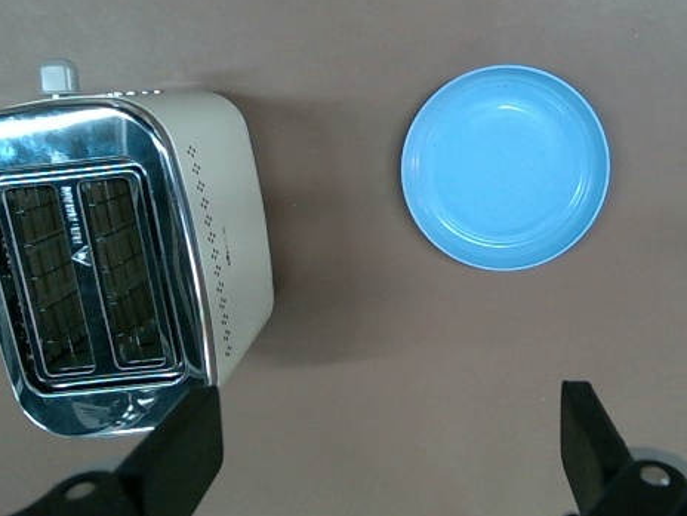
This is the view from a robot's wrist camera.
gripper lateral delta to the plate at (507, 156)	right 8.4 cm
TCP approach distance the plate at (507, 156)	40.2 cm
